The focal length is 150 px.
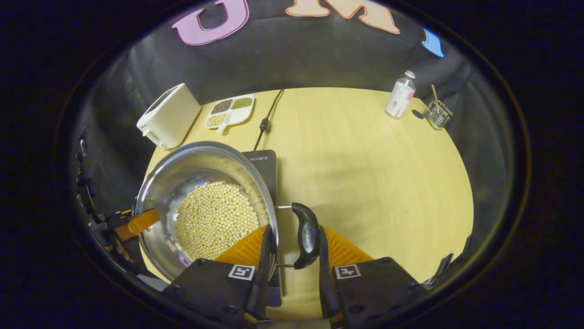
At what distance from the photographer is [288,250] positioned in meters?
0.23

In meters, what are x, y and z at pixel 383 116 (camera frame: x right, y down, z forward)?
(0.290, -0.188, 0.378)

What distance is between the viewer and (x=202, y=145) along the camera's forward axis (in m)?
0.18

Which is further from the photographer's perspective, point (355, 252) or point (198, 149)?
point (198, 149)

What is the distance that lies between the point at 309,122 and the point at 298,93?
0.17 metres

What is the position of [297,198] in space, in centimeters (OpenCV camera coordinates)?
(1.0, 6.7, 28.5)

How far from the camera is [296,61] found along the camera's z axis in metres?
0.35

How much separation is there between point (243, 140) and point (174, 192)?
0.22 m

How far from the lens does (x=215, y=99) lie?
46.0 cm

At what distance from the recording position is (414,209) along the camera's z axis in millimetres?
240

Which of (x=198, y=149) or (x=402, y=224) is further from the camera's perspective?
(x=402, y=224)

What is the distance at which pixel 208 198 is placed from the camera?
0.22 metres

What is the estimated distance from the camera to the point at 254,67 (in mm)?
363

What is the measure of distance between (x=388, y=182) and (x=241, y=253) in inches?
12.73

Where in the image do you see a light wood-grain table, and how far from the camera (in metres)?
(364, 159), 0.313 metres

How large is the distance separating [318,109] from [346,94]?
0.16 meters

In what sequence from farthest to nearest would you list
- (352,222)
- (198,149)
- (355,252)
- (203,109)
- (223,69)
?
(203,109) → (223,69) → (352,222) → (198,149) → (355,252)

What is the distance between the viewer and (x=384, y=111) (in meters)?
0.39
